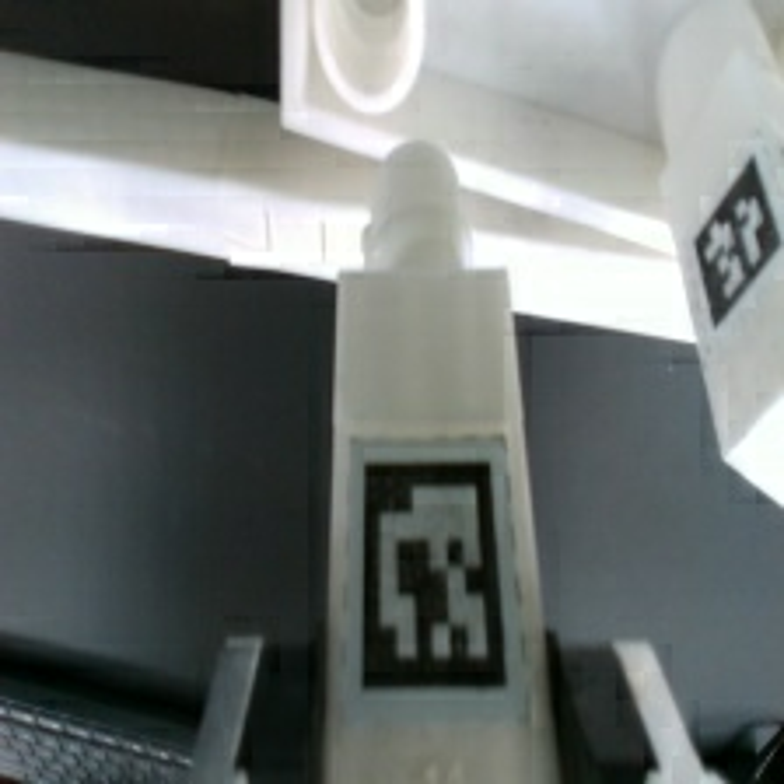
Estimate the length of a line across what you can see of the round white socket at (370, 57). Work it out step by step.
Real span ≈ 3.3 cm
Opposite edges: (320, 57), (421, 57)
Span in pixels = 421 − 320 = 101 px
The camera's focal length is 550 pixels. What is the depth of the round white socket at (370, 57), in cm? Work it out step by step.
Distance from the camera = focal length × real span / span in pixels = 550 × 3.3 / 101 = 18.0 cm
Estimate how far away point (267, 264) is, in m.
0.20
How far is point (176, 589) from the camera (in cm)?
37.1
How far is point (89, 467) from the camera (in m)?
0.32
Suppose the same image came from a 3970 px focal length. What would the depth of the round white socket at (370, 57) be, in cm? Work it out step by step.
Distance from the camera = focal length × real span / span in pixels = 3970 × 3.3 / 101 = 129.7 cm
